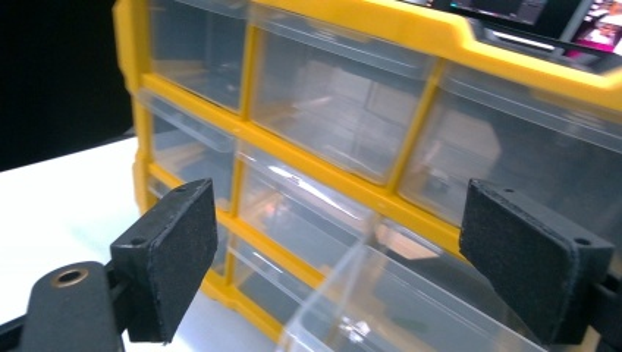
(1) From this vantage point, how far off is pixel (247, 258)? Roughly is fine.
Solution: 28 cm.
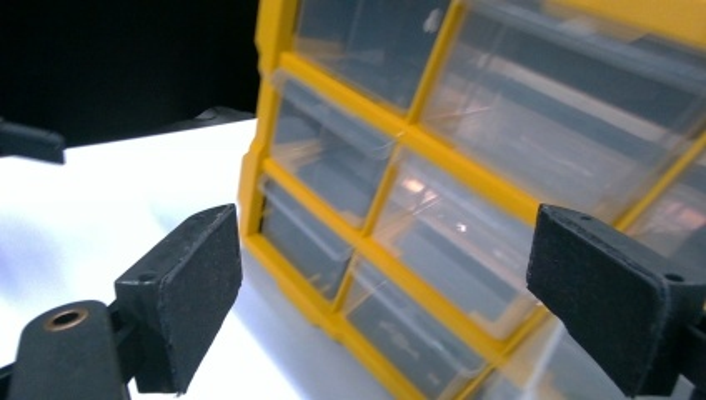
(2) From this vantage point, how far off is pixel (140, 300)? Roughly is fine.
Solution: 6 cm.
